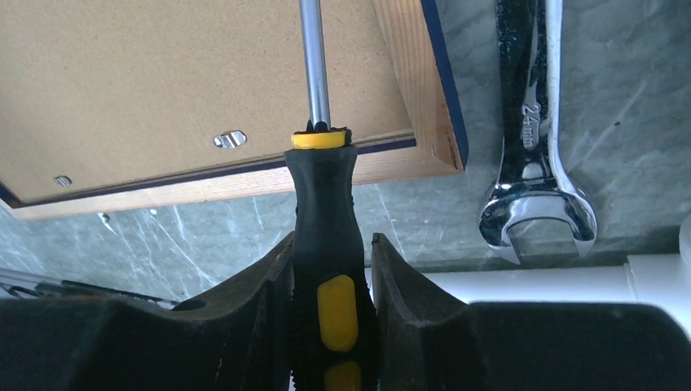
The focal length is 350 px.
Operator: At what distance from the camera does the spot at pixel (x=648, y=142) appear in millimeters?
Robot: Approx. 124 mm
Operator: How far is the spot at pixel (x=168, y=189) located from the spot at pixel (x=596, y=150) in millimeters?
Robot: Approx. 225 mm
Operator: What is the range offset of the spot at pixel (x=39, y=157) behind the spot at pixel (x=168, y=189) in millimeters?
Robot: Approx. 56 mm
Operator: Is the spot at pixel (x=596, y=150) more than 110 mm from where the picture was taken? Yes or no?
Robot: Yes
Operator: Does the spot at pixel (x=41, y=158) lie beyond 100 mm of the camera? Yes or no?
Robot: Yes
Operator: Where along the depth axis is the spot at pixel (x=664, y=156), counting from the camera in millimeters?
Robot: Approx. 125 mm
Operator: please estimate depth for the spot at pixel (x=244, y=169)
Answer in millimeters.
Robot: Approx. 188 mm
